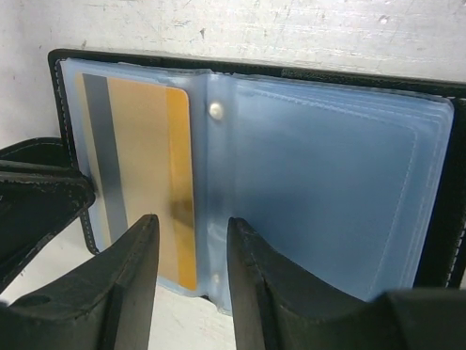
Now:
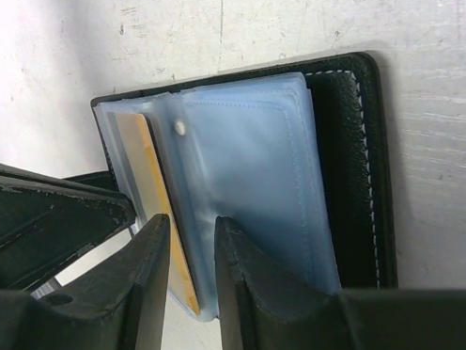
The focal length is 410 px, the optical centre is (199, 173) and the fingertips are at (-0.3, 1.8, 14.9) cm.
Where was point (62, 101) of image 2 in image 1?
out of view
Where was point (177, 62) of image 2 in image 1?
[212, 15]
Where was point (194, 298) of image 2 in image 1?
[191, 276]
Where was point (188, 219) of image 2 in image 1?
[201, 209]
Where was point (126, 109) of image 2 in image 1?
[139, 79]
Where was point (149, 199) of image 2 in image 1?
[141, 184]
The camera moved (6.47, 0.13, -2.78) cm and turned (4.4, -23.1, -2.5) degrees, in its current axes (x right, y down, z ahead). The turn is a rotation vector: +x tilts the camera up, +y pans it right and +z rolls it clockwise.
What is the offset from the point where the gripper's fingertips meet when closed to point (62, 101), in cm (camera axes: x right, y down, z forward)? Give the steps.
Match in image 1: out of view, so can't triangulate
Estimated depth ~ 26.3 cm
Right of the camera = (x - centre x) * depth / focal length = (62 - 199) * 26.3 / 410 = -8.8 cm
Down from the camera = (y - centre y) * depth / focal length = (101 - 173) * 26.3 / 410 = -4.6 cm
From the fingertips = (right, down, depth) - fingertips = (-8.8, -4.6, 26.3) - (-0.3, 1.8, 14.9) = (-8.5, -6.4, 11.4) cm
Would closing now pinch that exact spot? no
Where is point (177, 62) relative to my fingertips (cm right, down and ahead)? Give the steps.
Match in image 1: (212, 15)
Lens distortion: small
Without the rotation = (212, 15) rotated by (-4.4, 23.1, 2.5) degrees = (394, 41)
Disparity in x = 394 - 177 = 217 px
Pixels from centre = 394 - 199 = 195 px
Depth = (focal length * move right - pixels from centre * move ahead) / disparity = (410 * 6.47 - 195 * (-2.78)) / 217 = (2652.7 - (-542.1)) / 217 = 3194.8 / 217 = 14.7 cm
Right of the camera = (x - centre x) * depth / focal length = (177 - 199) * 14.7 / 410 = -0.8 cm
Down from the camera = (y - centre y) * depth / focal length = (62 - 173) * 14.7 / 410 = -4.0 cm
From the fingertips = (right, down, depth) - fingertips = (-0.8, -4.0, 14.7) - (-0.3, 1.8, 14.9) = (-0.5, -5.8, -0.2) cm
Would closing now pinch that exact spot? no
